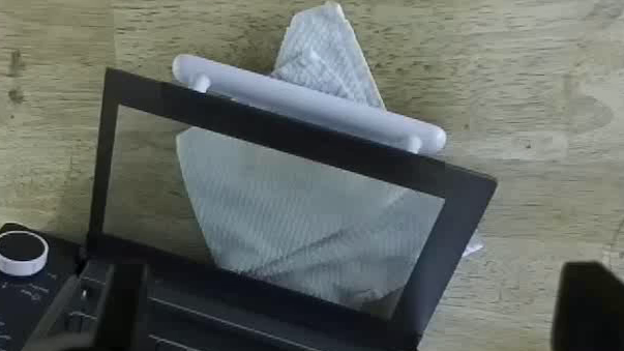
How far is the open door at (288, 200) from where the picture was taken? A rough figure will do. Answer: 59 centimetres
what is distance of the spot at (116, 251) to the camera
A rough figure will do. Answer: 62 centimetres
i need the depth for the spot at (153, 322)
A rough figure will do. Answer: 59 centimetres
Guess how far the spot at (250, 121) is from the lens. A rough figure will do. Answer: 55 centimetres
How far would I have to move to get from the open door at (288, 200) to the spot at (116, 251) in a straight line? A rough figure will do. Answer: 15 centimetres
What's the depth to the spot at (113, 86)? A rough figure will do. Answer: 55 centimetres
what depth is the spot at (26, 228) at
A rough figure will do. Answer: 61 centimetres
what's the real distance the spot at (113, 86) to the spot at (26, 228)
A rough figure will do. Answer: 16 centimetres
